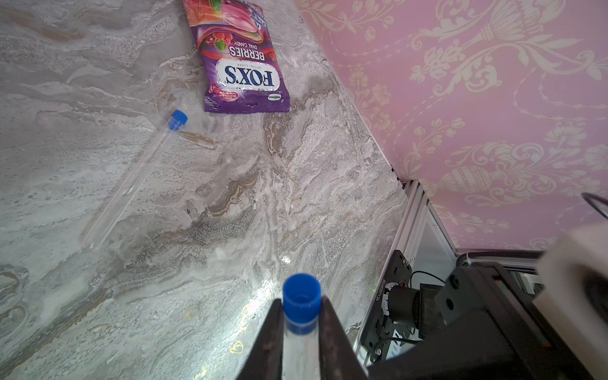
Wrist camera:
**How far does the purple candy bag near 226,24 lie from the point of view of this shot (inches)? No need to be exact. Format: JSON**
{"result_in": 11}

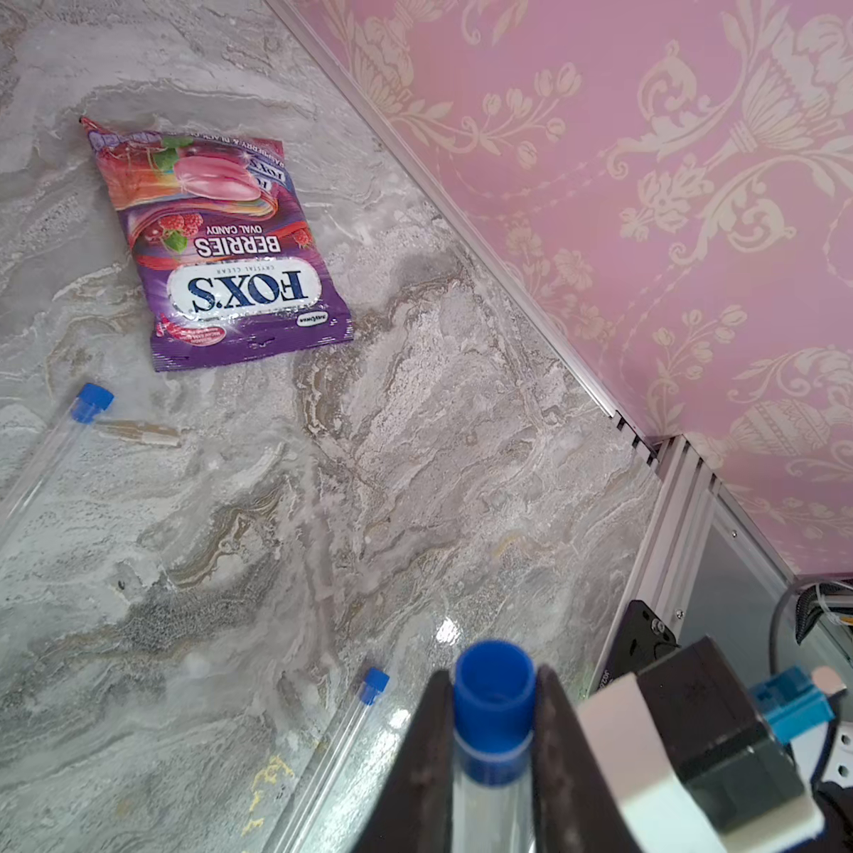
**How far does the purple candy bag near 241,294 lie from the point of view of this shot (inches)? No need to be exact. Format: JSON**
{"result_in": 13}

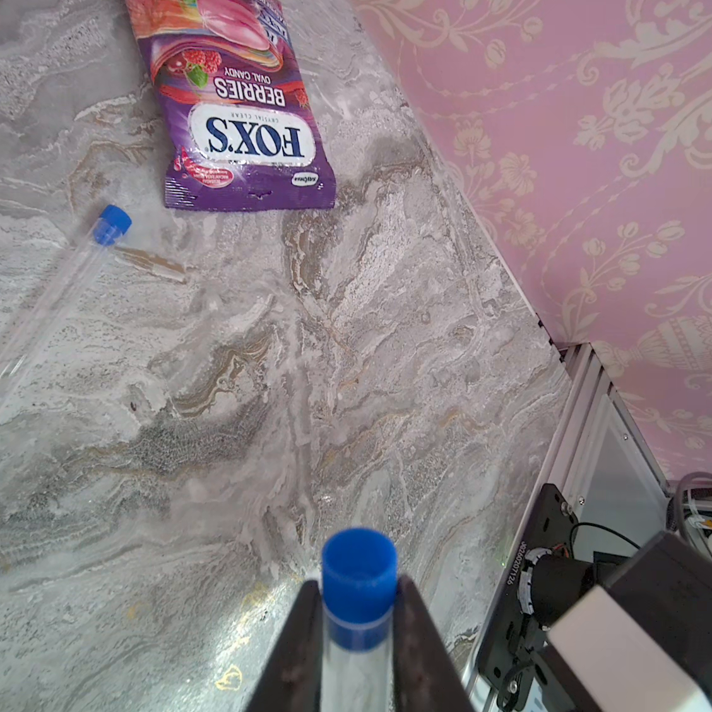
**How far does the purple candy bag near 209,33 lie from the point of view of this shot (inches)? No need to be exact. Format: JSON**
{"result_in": 11}

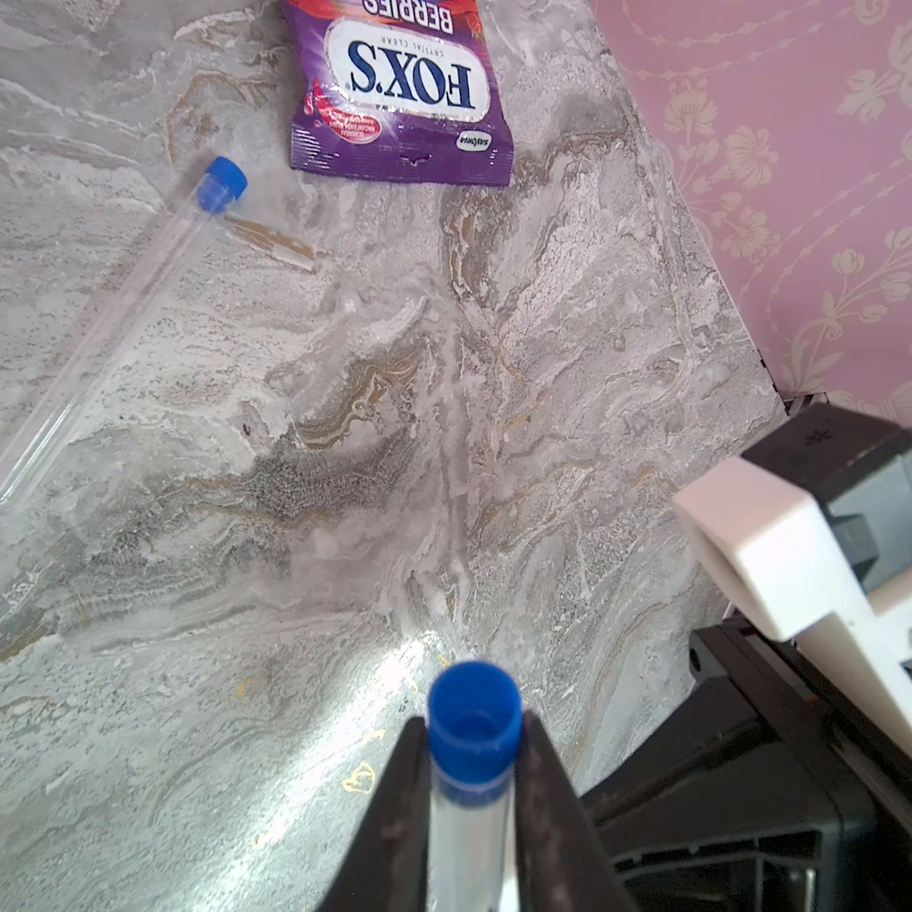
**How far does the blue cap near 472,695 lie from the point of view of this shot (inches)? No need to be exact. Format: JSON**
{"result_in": 3}

